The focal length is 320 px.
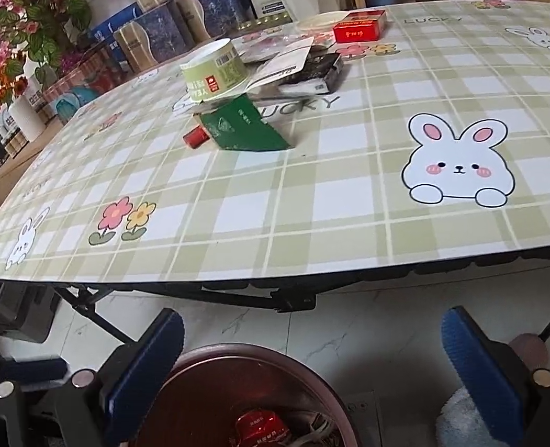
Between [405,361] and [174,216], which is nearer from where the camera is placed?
[174,216]

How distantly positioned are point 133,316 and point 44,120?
38.51 inches

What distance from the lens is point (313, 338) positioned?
25.53 inches

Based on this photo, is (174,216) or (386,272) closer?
(386,272)

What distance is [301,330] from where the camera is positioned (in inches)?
26.34

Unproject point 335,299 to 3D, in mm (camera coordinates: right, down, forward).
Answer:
(131, 169, 692)

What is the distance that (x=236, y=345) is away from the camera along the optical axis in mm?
323

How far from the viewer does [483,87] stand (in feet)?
0.720

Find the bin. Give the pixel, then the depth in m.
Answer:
(187,373), 0.330 m

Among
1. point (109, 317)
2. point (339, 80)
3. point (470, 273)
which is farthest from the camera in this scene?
point (109, 317)

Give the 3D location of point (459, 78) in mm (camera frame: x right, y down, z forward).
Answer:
(164, -134, 238)

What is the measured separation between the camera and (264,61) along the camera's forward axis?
1.312 ft

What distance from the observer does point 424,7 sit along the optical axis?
0.422 metres

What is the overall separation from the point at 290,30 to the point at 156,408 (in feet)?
1.973

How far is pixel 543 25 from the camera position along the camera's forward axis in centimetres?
28.8

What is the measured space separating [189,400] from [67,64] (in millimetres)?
1186

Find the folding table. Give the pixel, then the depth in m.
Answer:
[418, 222], 0.157 m

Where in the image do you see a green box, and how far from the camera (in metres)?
(243, 126), 0.230 metres

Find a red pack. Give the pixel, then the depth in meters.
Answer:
(359, 27), 0.345 meters

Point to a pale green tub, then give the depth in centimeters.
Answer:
(213, 70), 34.6 centimeters

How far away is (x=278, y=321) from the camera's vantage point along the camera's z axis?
0.702 meters

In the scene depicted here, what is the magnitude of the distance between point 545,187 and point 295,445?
405 mm
